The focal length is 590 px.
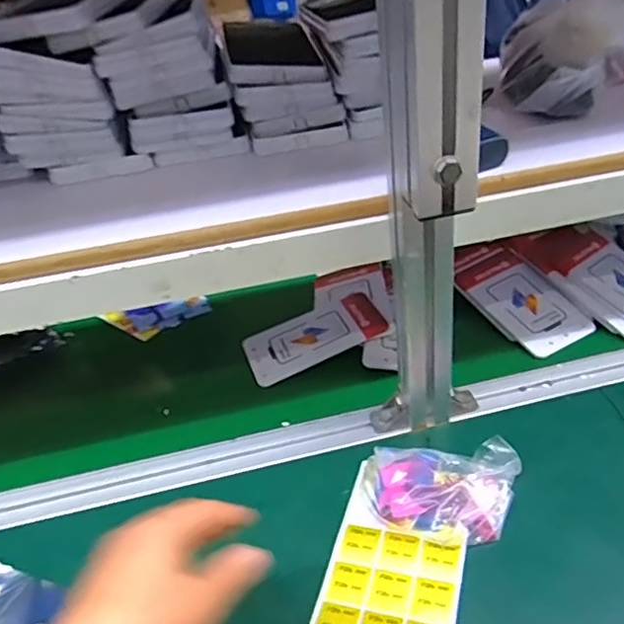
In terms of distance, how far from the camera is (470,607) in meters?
0.413

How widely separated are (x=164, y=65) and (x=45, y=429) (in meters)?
0.394

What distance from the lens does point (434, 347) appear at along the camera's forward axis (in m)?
0.508

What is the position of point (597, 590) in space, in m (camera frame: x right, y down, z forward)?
(0.218, 0.214, 0.416)

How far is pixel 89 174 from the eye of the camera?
556 mm

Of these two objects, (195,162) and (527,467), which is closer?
(527,467)

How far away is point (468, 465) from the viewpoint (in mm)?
502

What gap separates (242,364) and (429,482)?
0.265 m

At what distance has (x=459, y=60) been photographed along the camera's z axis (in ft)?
1.105

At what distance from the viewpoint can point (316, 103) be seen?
22.17 inches

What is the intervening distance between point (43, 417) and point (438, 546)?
0.457 m

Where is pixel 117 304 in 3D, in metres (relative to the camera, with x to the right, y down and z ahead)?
(-0.148, -0.002, 0.478)

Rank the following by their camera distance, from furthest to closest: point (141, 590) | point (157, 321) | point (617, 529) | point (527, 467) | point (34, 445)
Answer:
point (157, 321) → point (34, 445) → point (527, 467) → point (617, 529) → point (141, 590)

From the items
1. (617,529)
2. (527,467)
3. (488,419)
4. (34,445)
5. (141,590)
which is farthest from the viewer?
(34,445)

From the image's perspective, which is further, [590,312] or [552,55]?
[590,312]

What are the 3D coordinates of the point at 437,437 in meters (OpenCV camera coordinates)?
(0.123, 0.124, 0.553)

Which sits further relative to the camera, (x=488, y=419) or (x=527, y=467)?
(x=488, y=419)

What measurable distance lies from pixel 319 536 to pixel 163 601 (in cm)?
20.8

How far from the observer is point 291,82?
1.816 feet

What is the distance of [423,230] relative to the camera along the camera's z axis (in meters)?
0.439

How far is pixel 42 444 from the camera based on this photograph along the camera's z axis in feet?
2.120

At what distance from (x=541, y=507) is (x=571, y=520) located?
0.025 m

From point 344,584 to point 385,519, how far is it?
2.46 inches
